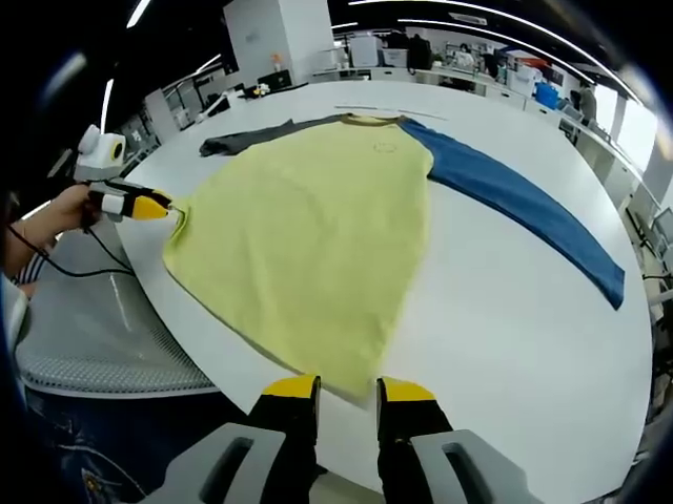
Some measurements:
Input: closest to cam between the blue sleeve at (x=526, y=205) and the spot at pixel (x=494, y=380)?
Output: spot at pixel (x=494, y=380)
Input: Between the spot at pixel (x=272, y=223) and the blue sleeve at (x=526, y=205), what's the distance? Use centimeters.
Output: 27.1
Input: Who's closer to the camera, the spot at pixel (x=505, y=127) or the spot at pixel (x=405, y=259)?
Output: spot at pixel (x=405, y=259)
